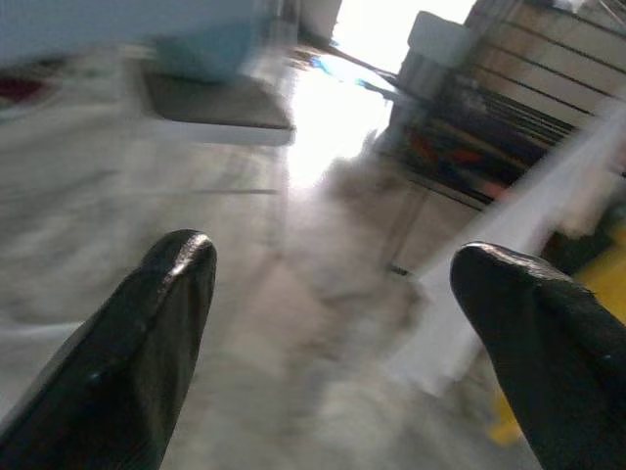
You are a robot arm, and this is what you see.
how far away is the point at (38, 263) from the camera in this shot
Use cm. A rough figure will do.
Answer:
90 cm
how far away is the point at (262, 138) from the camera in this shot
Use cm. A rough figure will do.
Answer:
89 cm
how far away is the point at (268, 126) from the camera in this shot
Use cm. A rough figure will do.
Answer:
89 cm
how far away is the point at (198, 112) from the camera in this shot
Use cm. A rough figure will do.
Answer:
85 cm
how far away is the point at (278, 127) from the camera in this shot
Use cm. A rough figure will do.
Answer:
90 cm
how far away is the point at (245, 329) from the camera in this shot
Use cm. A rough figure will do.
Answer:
97 cm
